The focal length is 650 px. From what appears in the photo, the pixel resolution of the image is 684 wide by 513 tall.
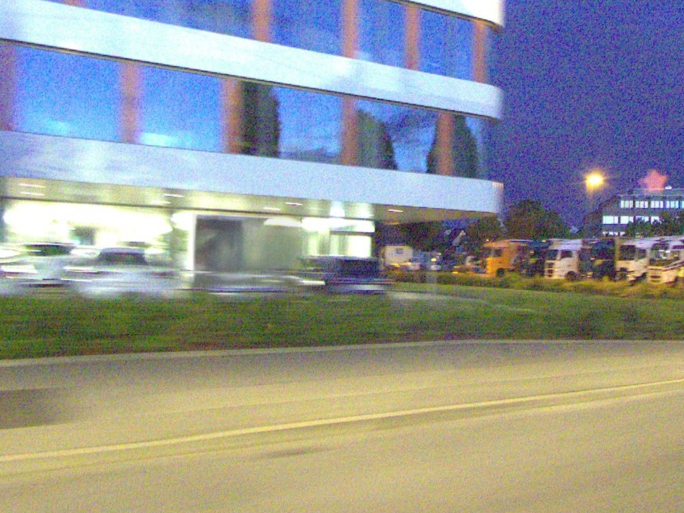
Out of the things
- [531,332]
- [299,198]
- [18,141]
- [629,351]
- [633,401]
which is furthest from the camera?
[299,198]

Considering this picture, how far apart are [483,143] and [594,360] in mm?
14835

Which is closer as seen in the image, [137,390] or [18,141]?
[137,390]

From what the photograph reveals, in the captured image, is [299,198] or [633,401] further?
[299,198]

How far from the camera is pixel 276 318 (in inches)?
466

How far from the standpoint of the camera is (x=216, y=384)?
8.45 m

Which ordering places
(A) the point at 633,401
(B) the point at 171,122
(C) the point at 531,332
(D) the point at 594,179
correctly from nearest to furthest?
1. (A) the point at 633,401
2. (C) the point at 531,332
3. (B) the point at 171,122
4. (D) the point at 594,179

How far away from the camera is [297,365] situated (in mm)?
9871

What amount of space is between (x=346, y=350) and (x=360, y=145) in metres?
13.2

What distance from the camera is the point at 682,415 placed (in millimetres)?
7248

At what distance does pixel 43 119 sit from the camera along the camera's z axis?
803 inches

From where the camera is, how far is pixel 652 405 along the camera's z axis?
7822mm

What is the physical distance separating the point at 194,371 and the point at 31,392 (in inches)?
83.5

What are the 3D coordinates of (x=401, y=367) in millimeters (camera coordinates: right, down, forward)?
(931, 1642, 9840)

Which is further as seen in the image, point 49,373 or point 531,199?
point 531,199

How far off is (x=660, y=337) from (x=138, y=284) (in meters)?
11.1

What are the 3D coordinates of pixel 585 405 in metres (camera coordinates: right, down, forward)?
(3.11, 1.83, 7.97)

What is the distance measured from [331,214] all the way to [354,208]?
3.79m

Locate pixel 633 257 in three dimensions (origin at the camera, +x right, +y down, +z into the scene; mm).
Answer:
(23572, 110, 50520)

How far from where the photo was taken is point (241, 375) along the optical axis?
9081mm

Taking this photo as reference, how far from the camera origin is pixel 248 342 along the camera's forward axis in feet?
37.0

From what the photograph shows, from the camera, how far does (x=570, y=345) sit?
1272 centimetres

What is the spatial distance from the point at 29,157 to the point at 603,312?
1521 cm
